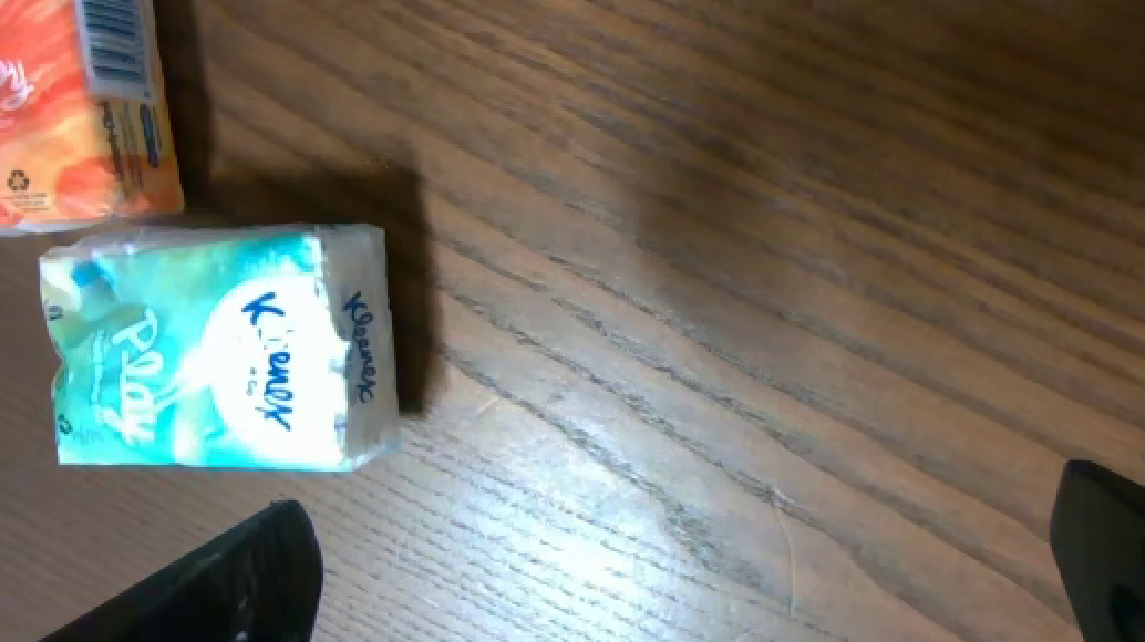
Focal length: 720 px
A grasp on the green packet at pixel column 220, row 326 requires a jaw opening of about 5.0 cm.
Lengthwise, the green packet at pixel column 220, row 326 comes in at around 7.0 cm.
